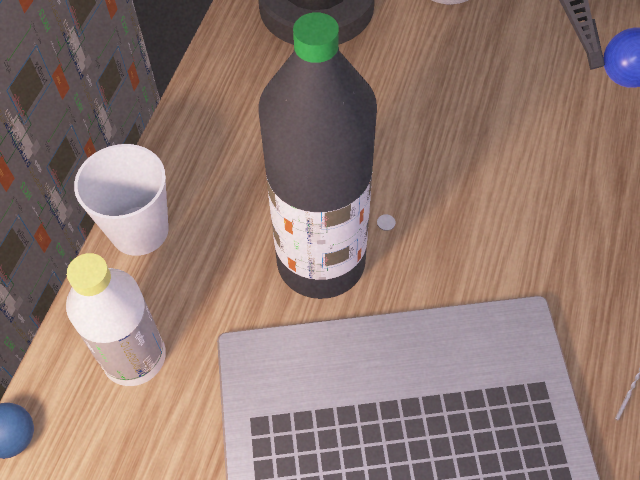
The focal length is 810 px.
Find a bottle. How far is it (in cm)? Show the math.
Location: (318, 161)
Endpoints: (264, 155), (373, 155)
Size in the image = 373 − 264 = 109 px
True size ≈ 8.3 cm
Distance from the camera = focal length × true size / size in the image = 810 × 8.3 / 109 = 61.7 cm
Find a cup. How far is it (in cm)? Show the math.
Location: (124, 192)
Endpoints: (96, 153), (165, 237)
Size in the image = √((165 − 96)² + (237 − 153)²) = 109 px
True size ≈ 10.5 cm
Distance from the camera = focal length × true size / size in the image = 810 × 10.5 / 109 = 78.0 cm
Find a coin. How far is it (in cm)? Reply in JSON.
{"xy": [386, 222], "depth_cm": 81.8}
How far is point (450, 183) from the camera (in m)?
0.843
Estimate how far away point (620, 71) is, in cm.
57.7
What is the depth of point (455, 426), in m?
0.699
